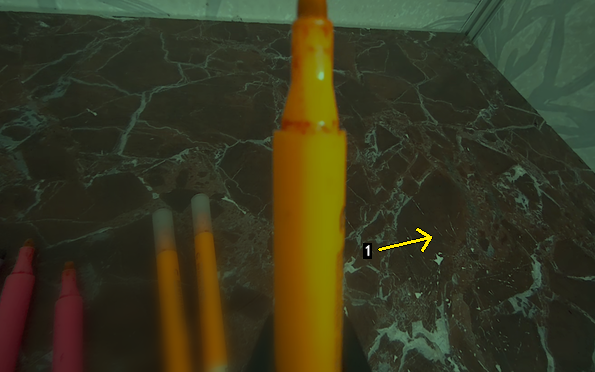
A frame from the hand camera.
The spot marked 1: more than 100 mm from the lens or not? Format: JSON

{"answer": true}

